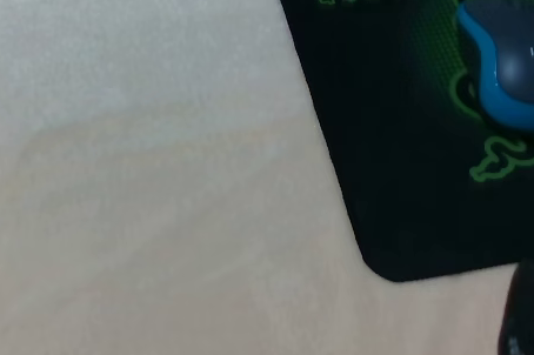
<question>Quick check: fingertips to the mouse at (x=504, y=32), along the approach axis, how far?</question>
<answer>287 millimetres</answer>
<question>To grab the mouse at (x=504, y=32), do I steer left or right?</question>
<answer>right</answer>
